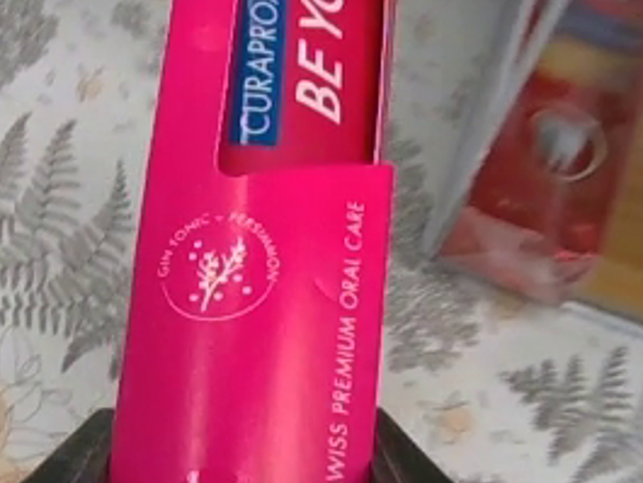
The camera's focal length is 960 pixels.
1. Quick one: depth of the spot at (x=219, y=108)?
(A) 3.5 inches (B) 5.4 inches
(B)
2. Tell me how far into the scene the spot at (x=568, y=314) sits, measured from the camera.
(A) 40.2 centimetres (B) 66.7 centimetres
(A)
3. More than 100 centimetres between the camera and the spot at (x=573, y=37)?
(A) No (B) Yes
(A)
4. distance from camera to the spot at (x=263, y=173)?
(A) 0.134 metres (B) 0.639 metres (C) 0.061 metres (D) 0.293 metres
(A)
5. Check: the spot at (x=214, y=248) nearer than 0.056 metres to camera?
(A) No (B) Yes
(A)
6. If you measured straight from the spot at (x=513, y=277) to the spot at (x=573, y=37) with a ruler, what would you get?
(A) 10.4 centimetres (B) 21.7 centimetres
(A)
